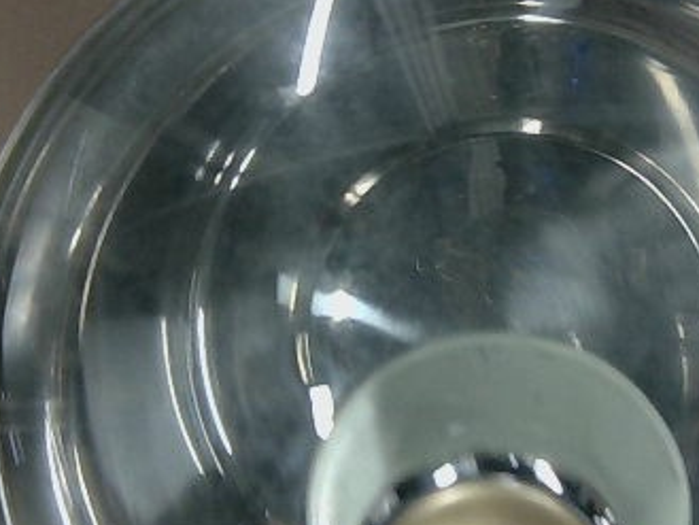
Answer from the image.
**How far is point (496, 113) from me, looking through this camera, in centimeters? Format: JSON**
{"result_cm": 27.5}

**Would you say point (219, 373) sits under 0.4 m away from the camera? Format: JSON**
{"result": true}

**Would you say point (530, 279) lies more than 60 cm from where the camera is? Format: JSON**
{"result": false}

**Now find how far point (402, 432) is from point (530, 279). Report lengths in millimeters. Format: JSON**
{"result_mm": 139}

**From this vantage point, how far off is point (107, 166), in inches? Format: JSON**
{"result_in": 9.0}

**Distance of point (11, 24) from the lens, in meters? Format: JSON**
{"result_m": 0.350}

